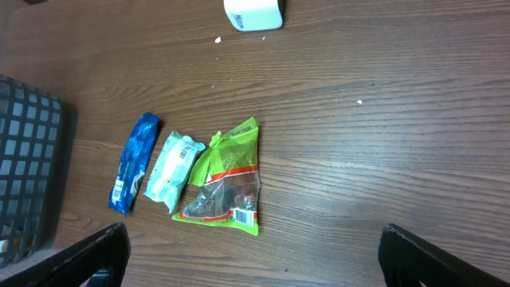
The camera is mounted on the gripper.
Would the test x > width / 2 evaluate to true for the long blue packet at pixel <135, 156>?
no

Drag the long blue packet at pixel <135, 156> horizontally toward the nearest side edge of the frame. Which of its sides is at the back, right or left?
right

